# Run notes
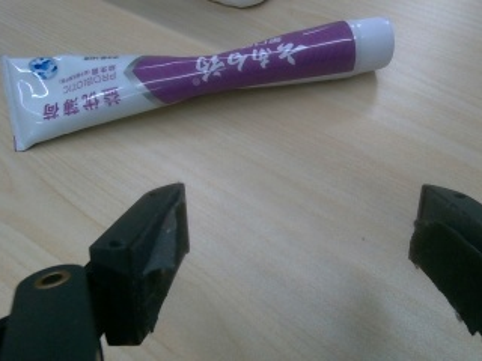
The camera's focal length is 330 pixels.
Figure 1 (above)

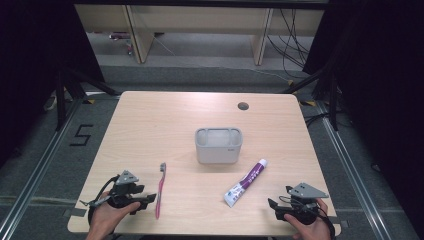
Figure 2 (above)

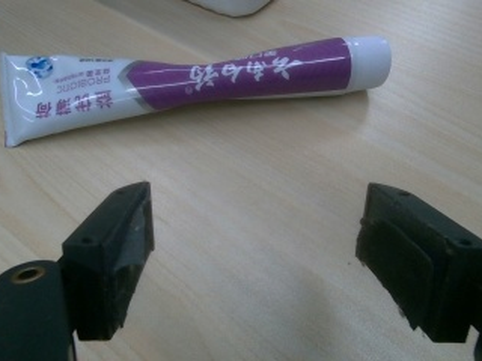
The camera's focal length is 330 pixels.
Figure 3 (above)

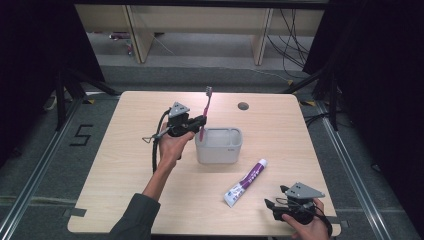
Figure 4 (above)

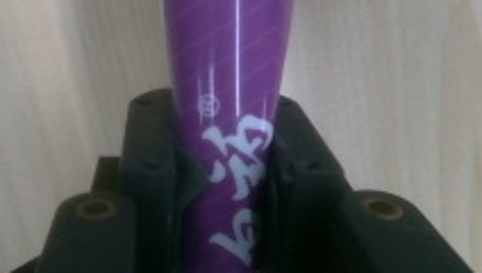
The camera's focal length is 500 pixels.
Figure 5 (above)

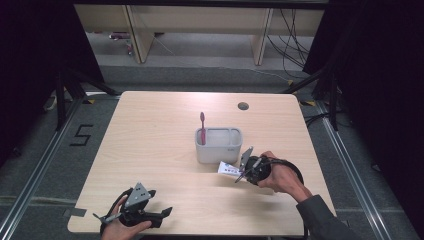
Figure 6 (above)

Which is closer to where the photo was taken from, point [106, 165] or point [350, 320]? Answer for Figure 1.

point [350, 320]

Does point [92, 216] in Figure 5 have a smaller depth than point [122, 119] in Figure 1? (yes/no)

yes

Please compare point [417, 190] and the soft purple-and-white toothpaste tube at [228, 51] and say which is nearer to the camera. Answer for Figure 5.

the soft purple-and-white toothpaste tube at [228, 51]

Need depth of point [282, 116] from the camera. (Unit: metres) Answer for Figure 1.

0.173 m

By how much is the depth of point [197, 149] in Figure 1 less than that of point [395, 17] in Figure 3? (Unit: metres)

0.070 m

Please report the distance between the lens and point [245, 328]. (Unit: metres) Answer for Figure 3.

0.122 m

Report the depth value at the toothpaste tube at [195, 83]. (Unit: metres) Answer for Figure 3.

0.154 m

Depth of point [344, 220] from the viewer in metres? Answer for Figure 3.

0.148 m

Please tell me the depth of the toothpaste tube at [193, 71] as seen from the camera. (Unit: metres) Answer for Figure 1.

0.157 m

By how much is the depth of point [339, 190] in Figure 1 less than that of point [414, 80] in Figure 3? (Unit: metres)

0.052 m

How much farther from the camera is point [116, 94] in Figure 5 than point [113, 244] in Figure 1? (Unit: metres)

0.063 m

